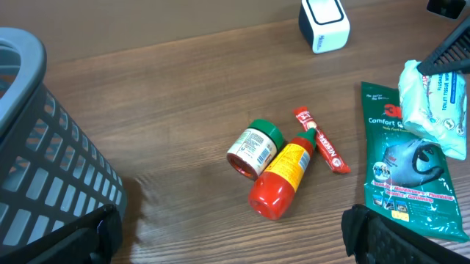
Question: how far r the fingers from the wipes pack at 433,94
Options: 20 inches | 13 inches
Answer: 13 inches

Question: Which is nearer to the fingers' tips: the green lid at 261,125 or the red sachet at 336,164?
Options: the red sachet | the green lid
Answer: the green lid

